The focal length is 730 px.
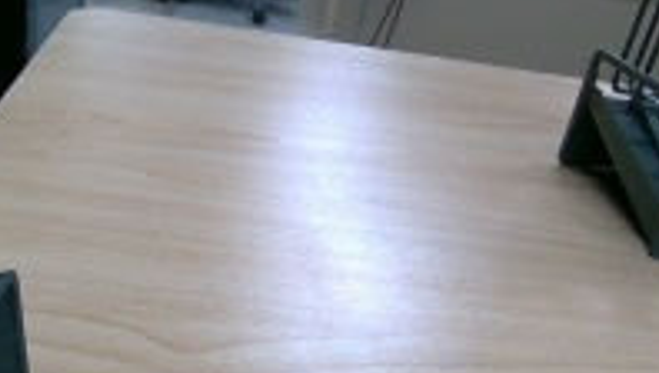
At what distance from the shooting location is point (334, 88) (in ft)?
1.418

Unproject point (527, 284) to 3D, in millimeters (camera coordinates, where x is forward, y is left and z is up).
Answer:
(266, -72, -36)

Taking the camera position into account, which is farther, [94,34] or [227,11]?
[227,11]

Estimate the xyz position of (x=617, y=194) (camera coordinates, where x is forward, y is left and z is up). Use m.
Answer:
(0.361, -0.140, -0.005)

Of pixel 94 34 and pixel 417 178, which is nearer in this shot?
pixel 417 178

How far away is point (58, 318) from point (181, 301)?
0.037 meters

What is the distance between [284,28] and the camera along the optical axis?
10.085ft

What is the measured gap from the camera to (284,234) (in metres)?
0.265

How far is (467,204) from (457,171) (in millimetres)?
35

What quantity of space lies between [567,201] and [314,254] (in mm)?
145

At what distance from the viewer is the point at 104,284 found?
218 mm

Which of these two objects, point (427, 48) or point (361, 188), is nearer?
point (361, 188)

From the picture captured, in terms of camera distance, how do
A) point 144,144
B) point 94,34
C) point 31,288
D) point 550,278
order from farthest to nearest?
point 94,34
point 144,144
point 550,278
point 31,288

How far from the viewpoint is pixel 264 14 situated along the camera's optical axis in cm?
323.1

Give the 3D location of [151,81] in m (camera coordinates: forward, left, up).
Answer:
(0.388, 0.095, 0.055)

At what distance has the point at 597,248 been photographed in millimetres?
304

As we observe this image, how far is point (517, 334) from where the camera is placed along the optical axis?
0.235 meters

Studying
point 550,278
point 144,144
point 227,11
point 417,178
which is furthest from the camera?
point 227,11

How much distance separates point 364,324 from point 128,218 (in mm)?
94

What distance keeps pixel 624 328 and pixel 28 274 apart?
0.650 ft

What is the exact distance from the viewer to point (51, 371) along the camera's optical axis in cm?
18.0

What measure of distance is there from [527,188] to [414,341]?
15.2cm

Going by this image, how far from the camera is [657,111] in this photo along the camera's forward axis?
35.6 centimetres
